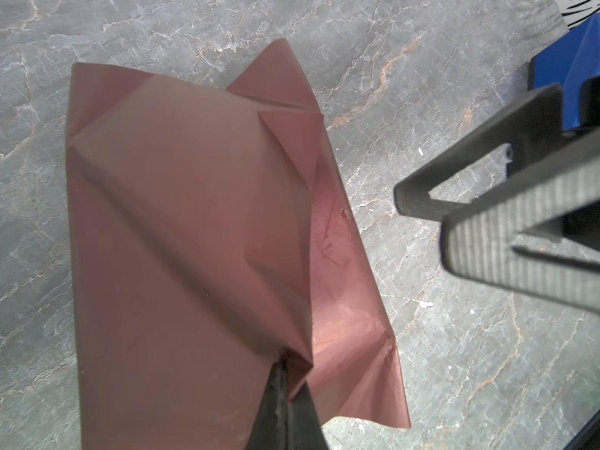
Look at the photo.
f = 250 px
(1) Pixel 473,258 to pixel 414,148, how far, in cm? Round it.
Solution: approx 24 centimetres
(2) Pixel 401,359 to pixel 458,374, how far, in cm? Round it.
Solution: approx 6 centimetres
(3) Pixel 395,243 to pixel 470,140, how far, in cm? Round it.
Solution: approx 15 centimetres
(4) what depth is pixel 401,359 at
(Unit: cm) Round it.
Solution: Depth: 24 centimetres.
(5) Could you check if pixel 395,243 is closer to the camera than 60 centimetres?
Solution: Yep.
